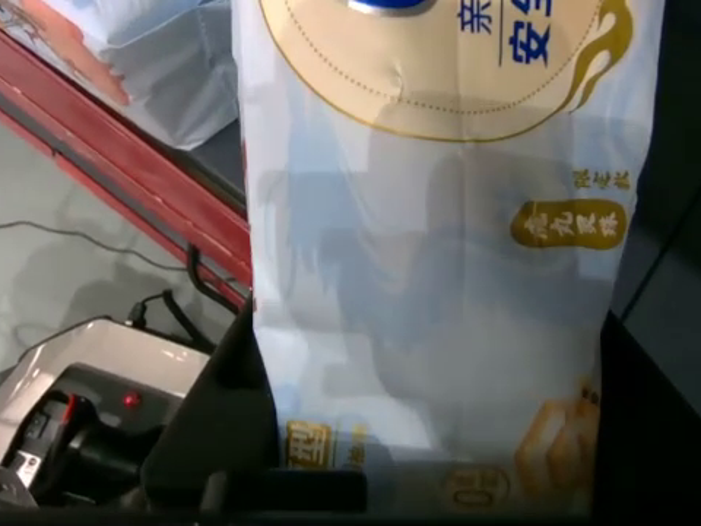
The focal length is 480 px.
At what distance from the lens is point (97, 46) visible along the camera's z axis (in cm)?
17.0

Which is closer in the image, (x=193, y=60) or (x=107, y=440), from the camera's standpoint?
(x=193, y=60)

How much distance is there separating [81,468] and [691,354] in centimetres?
95.6

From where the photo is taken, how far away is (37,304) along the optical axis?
3.918 feet

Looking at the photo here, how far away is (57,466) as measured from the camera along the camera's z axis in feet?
2.76

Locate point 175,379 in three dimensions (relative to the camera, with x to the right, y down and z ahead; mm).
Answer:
(-323, 216, 910)

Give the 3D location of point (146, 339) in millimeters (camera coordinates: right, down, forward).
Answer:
(-384, 146, 930)

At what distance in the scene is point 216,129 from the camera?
0.27 m

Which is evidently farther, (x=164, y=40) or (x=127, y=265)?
(x=127, y=265)

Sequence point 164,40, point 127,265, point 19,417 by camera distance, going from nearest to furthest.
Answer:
point 164,40, point 19,417, point 127,265

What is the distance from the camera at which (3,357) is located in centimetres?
118.8

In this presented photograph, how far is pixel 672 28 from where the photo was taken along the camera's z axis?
299mm

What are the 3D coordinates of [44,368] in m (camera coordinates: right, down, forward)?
(-0.578, 0.201, 0.940)

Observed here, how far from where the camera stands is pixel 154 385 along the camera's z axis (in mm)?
914

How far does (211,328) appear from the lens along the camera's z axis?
3.832 ft

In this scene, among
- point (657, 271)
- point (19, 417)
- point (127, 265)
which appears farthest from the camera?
point (127, 265)

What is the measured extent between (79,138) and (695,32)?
0.39 m

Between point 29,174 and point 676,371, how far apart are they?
54.52 inches

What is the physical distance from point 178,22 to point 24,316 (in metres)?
1.26

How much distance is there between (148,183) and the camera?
290mm

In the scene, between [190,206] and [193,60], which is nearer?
[193,60]

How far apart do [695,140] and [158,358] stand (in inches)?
35.08

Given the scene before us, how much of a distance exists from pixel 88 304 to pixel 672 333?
1.23 meters
